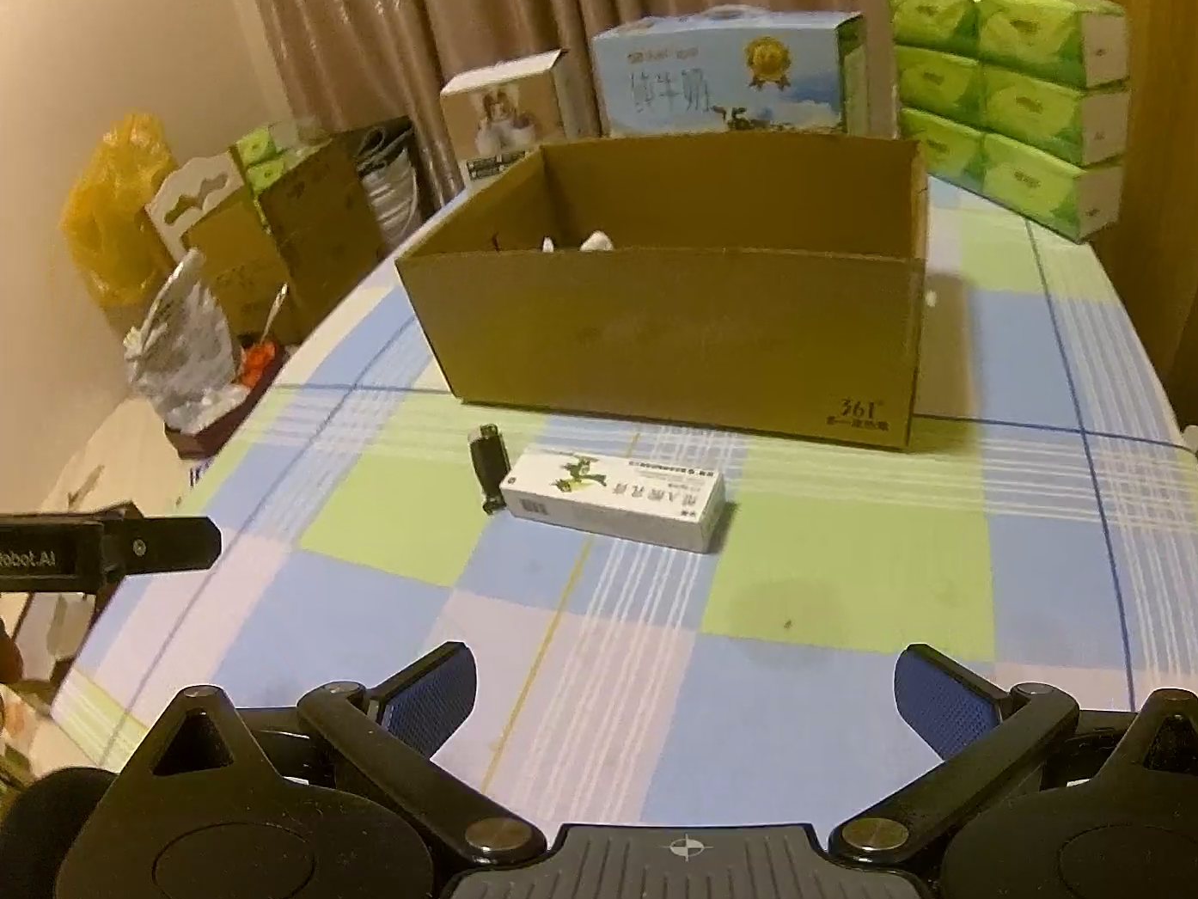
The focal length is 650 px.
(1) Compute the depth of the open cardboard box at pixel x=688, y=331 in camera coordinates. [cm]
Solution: 35.9 centimetres, roughly.
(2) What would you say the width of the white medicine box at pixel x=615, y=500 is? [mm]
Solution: My estimate is 45 millimetres.
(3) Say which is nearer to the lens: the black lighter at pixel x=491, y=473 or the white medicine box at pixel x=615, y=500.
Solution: That would be the white medicine box.
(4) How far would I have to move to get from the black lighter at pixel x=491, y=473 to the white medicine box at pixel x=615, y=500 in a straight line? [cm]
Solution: Roughly 10.8 centimetres in a straight line.
